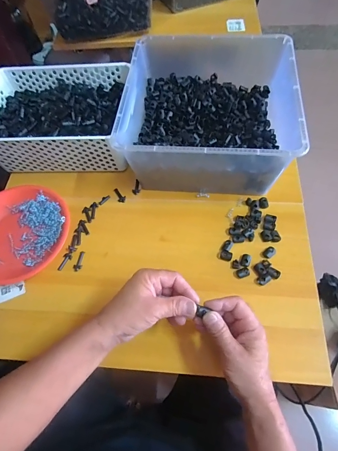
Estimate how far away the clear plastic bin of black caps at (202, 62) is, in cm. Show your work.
Edge pixels: (111, 135), (308, 135)
Real size ≈ 37.7 cm
Size in the image = 308 - 111 = 197 px
Focal length ≈ 290 px
Distance from the camera = focal length × real size / size in the image = 290 × 37.7 / 197 = 55.5 cm
